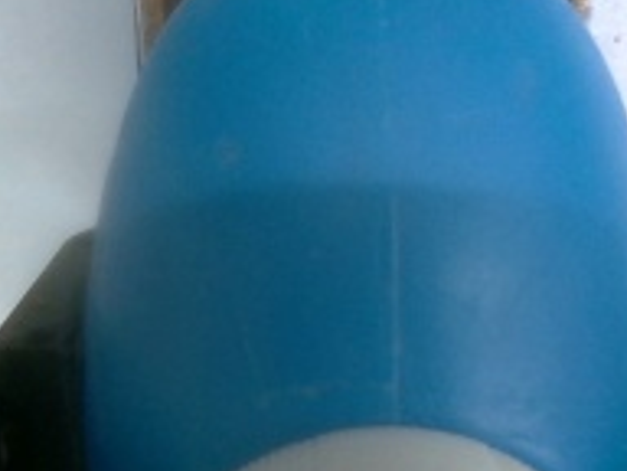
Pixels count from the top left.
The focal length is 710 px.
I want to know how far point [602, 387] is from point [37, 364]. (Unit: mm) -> 57mm
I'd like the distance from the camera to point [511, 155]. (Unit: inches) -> 2.8in
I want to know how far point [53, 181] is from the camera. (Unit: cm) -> 33.4cm
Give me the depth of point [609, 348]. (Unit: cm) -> 7.1cm
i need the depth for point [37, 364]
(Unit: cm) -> 7.3cm
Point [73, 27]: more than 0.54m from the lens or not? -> no
